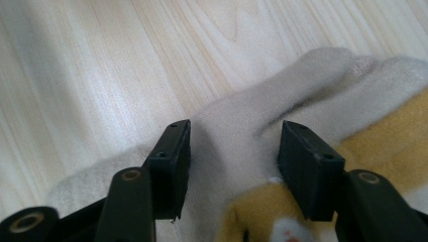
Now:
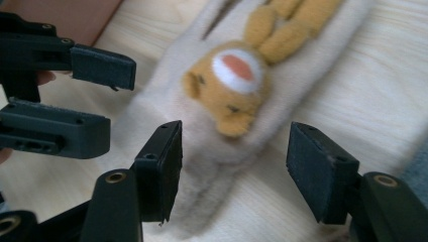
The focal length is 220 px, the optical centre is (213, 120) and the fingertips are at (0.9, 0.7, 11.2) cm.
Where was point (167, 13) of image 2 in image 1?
[223, 13]
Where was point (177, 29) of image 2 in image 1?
[226, 50]
